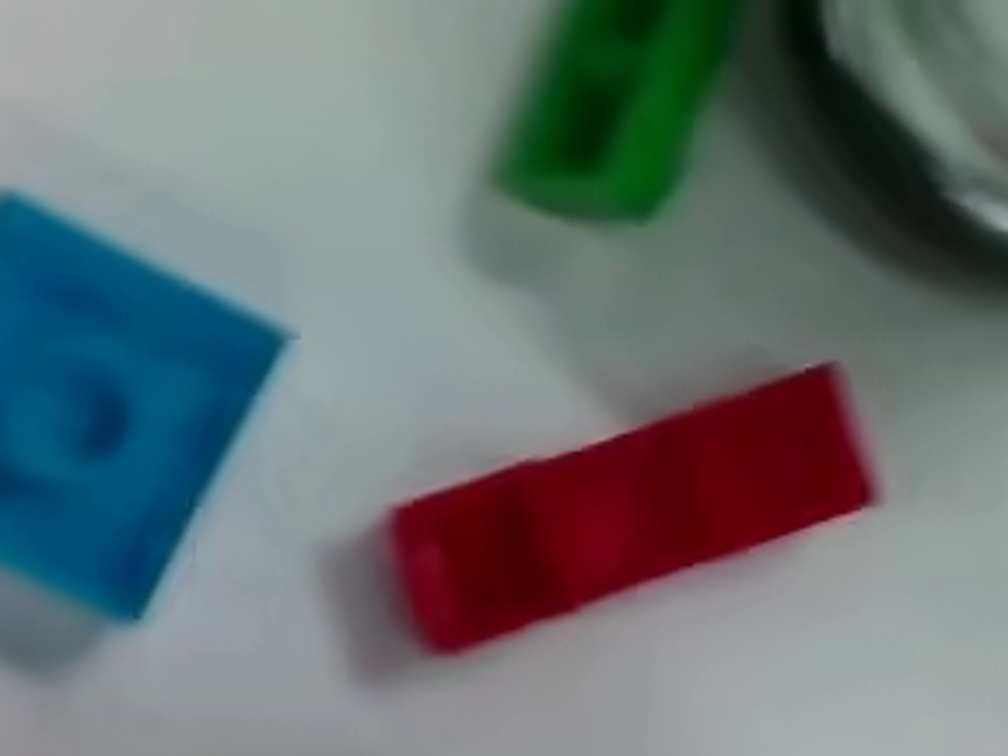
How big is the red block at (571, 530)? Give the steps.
Real span ≈ 5.0 cm
Edge pixels: (401, 587), (856, 436)
Apparent span = √((856 − 401)² + (587 − 436)²) = 479 px
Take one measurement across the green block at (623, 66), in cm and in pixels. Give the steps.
Real span ≈ 1.8 cm
Edge pixels: (554, 40), (704, 98)
Apparent span = √((704 − 554)² + (98 − 40)²) = 161 px
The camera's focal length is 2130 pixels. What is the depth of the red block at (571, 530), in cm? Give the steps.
Depth = focal length × real span / apparent span = 2130 × 5.0 / 479 = 22.2 cm
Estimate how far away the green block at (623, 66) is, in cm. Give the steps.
Depth = focal length × real span / apparent span = 2130 × 1.8 / 161 = 23.8 cm
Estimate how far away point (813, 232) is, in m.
0.240
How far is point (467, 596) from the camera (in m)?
0.217
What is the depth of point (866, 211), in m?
0.242
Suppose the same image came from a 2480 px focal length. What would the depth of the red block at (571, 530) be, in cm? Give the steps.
Depth = focal length × real span / apparent span = 2480 × 5.0 / 479 = 25.9 cm
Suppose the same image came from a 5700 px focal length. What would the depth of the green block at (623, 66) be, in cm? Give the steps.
Depth = focal length × real span / apparent span = 5700 × 1.8 / 161 = 63.7 cm
